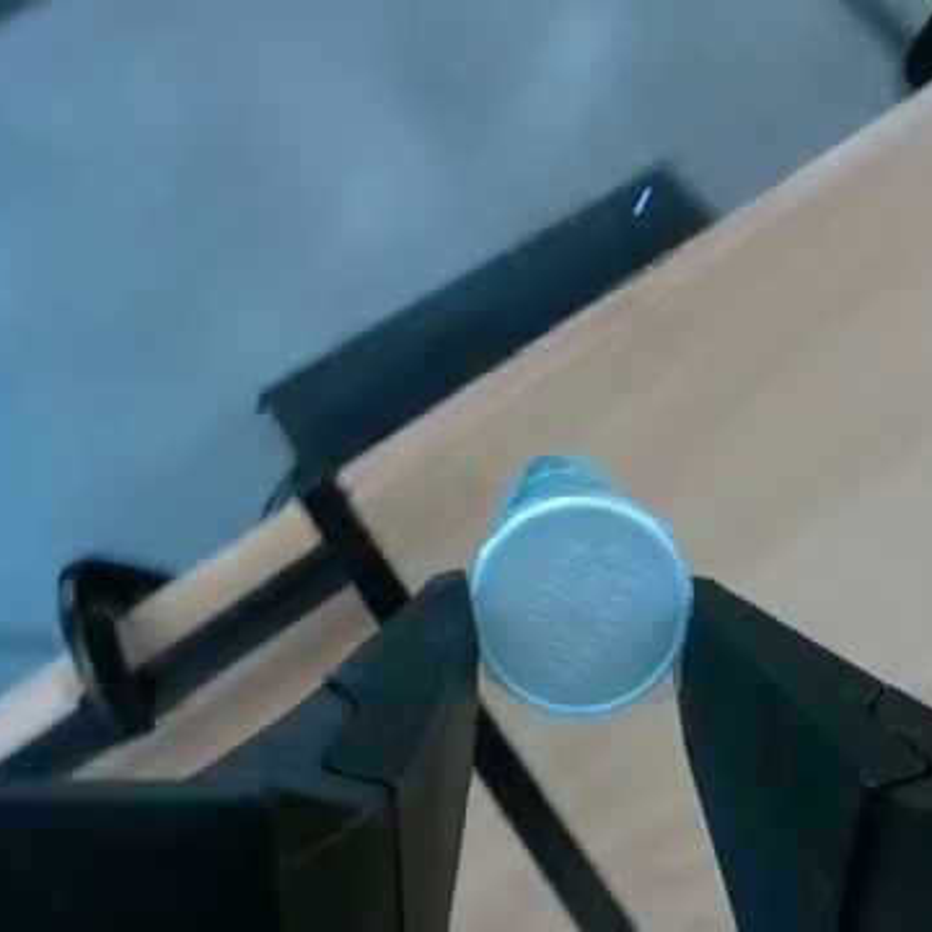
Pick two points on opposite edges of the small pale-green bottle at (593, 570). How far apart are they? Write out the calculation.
Real size ~ 2.7 cm
Endpoints: (532, 706), (627, 498)
Size in pixels = sqrt((627 - 532)**2 + (706 - 498)**2) = 229 px
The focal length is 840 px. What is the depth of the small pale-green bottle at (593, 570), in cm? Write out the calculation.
Depth = focal length * real size / size in pixels = 840 * 2.7 / 229 = 9.9 cm
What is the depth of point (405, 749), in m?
0.06
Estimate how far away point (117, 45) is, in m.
1.36
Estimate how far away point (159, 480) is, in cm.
121.3
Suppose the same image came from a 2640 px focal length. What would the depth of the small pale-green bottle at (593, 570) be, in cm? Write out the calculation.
Depth = focal length * real size / size in pixels = 2640 * 2.7 / 229 = 31.1 cm
